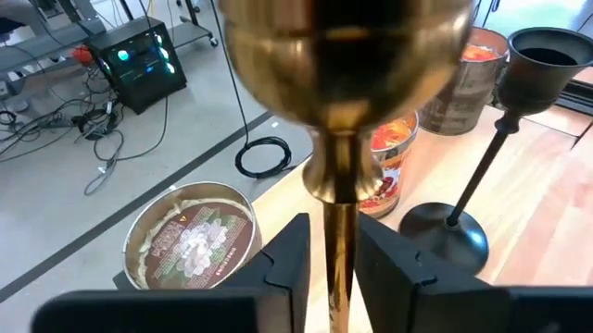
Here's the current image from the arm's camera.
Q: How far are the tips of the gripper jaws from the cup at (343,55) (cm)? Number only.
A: 7.0
